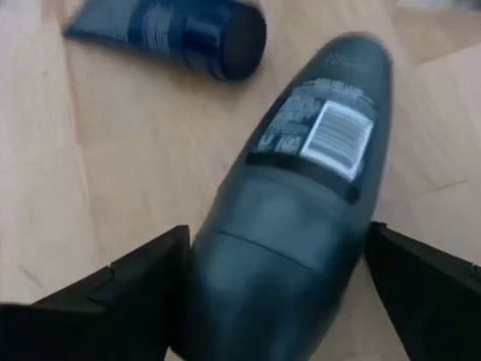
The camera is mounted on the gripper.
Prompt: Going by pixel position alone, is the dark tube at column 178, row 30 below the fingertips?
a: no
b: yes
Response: a

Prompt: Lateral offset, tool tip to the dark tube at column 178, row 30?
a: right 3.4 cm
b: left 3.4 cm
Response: b

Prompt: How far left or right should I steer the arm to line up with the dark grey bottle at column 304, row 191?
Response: right 0.5 cm

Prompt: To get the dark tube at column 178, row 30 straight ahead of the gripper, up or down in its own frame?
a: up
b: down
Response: a

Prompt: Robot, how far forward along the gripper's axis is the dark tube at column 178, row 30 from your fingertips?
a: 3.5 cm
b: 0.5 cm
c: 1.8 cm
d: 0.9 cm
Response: a

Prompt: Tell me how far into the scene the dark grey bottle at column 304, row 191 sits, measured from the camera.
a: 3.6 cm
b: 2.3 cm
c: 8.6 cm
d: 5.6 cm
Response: c

